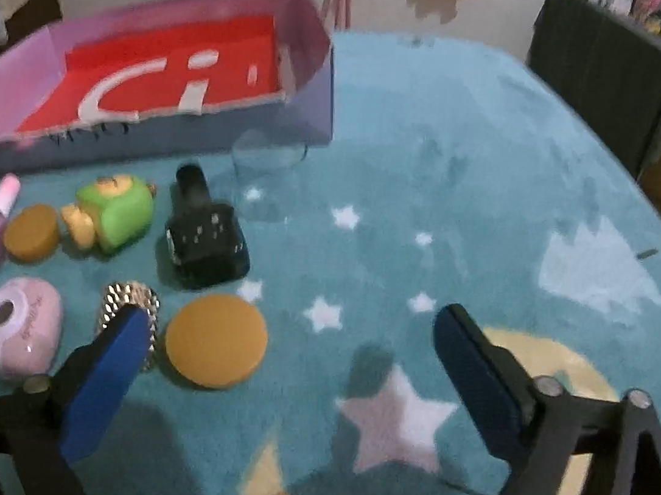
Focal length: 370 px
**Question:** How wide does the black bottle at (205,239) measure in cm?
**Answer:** About 3.3 cm.

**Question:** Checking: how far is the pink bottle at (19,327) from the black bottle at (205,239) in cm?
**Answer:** Roughly 9.2 cm in a straight line.

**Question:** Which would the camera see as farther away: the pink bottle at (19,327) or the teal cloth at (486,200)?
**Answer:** Probably the teal cloth.

